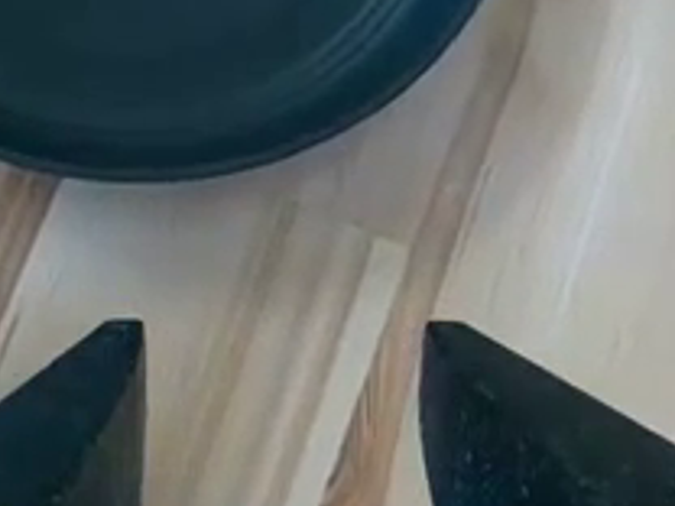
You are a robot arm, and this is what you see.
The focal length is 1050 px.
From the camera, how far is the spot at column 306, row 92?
0.25 meters

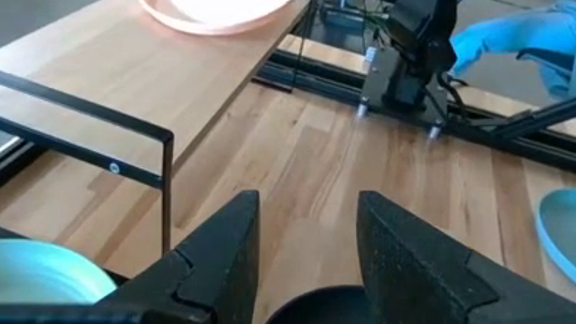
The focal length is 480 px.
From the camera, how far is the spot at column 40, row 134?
0.31 meters

